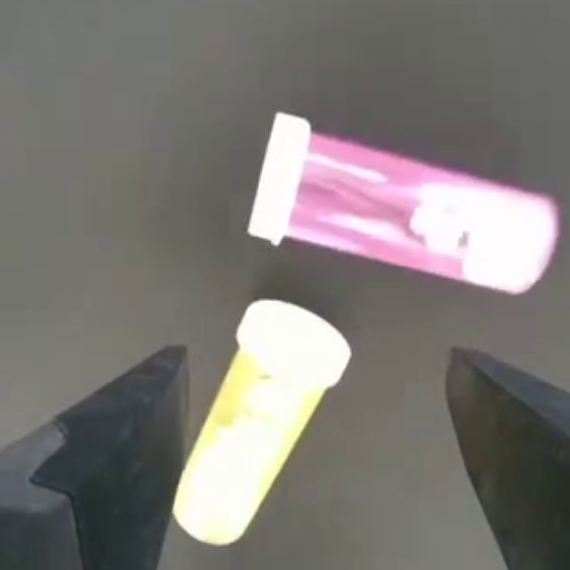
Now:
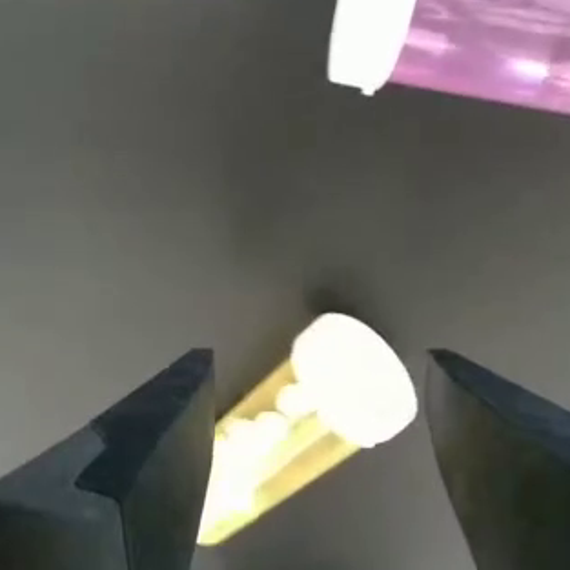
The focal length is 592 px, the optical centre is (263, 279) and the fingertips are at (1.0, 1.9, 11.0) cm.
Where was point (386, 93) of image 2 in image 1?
[287, 244]
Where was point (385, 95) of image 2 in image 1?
[286, 246]
